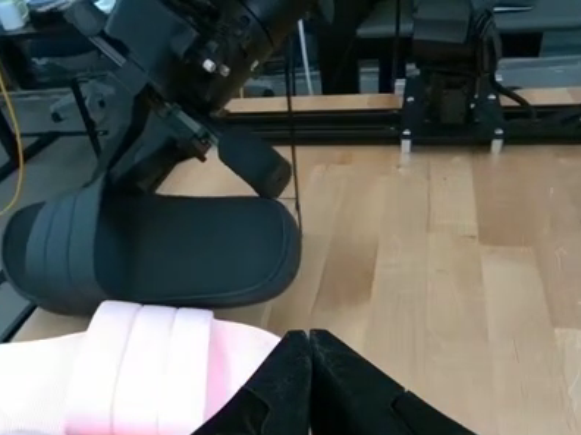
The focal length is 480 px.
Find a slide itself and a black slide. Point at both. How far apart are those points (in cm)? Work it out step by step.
Slide itself: pixel (122, 383), depth ≈ 25.1 cm
Black slide: pixel (188, 251), depth ≈ 33.9 cm
Gap in the image plane ≈ 7.6 cm
Depth gap = 33.9 - 25.1 = 8.8 cm
Distance = √(gap in the image plane² + depth gap²) = √(7.6² + 8.8²) = 11.6 cm
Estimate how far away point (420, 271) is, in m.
0.44
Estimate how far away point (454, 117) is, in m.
0.59
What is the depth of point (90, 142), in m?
3.13
